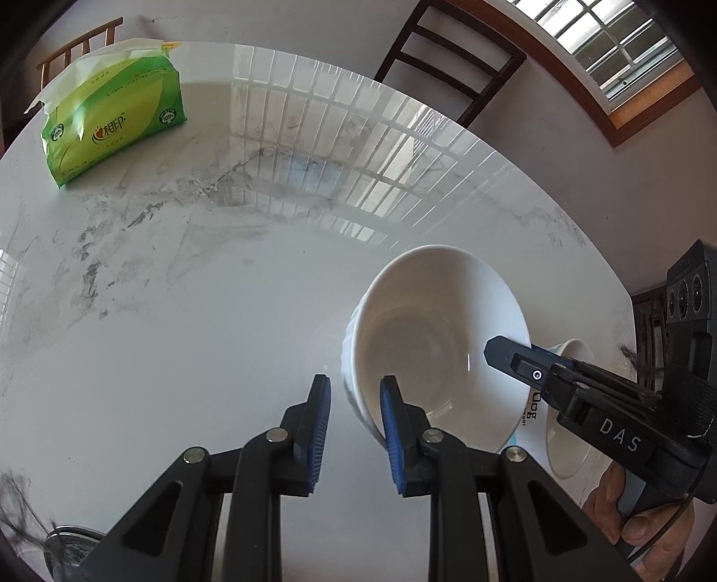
Prompt: farther from camera: the spot at x=424, y=476 or the spot at x=208, y=303?
Response: spot at x=208, y=303

Prompt: Depth of the spot at x=412, y=313 from the viewer, in cm? Round it.
Response: 17

Prompt: Quick one: depth of the spot at x=195, y=414, in cm? Round it.
Response: 13

Prompt: How far does the spot at x=151, y=230 lie from the point of view of this shot, in cm? Round it.
Response: 14

Prompt: The spot at x=235, y=359 is less than 30 centimeters from camera, true? Answer yes or no.
Response: yes

Prompt: Depth estimate for the spot at x=190, y=375, please. Report lengths in cm. Round it.
Response: 13

Prompt: What's the distance between the spot at x=195, y=414 and the spot at x=424, y=476, in cm? Round it.
Response: 13

